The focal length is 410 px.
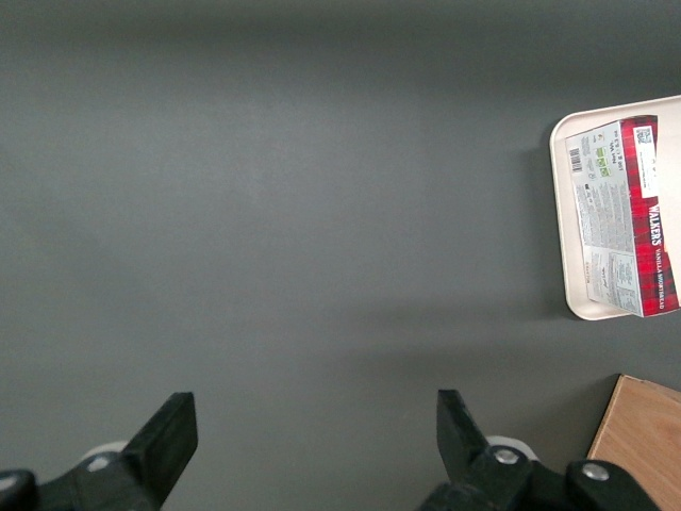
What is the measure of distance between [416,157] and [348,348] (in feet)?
0.867

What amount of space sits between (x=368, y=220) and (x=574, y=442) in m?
0.413

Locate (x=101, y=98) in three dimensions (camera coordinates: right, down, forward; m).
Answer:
(-0.305, -0.205, 0.517)

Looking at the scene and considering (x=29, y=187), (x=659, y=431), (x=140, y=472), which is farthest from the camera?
(x=29, y=187)

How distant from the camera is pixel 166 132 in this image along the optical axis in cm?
52.1

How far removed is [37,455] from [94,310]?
21.9 centimetres

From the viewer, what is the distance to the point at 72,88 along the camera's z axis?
516 millimetres

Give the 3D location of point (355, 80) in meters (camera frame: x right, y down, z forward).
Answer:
(0.016, -0.226, 0.515)

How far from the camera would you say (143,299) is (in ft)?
1.782

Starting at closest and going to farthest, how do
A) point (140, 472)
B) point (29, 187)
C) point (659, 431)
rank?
point (140, 472) < point (659, 431) < point (29, 187)

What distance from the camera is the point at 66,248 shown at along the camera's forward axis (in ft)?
1.760

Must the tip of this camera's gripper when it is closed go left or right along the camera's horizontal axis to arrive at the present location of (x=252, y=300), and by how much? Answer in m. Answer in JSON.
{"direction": "left", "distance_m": 0.107}

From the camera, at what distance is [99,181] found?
52.8 centimetres

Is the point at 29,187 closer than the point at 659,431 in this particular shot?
No

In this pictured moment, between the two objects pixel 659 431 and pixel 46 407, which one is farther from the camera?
pixel 46 407

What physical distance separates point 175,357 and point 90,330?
0.117 metres

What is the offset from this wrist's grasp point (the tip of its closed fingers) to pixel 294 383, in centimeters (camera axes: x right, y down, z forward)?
(-5.4, 11.2, 39.0)

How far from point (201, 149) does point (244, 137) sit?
2.22 inches

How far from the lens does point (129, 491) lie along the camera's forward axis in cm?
8.7

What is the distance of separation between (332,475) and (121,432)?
0.966 ft

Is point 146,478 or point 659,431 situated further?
point 659,431

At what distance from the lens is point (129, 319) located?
54.6cm

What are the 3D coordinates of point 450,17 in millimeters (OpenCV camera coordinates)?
(133, -301, 507)

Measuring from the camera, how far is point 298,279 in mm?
540

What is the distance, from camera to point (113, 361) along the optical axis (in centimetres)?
55.1

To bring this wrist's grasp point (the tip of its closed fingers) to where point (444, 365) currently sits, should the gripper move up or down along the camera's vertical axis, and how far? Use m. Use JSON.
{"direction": "down", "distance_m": 0.087}

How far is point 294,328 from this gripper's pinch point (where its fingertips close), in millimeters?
388
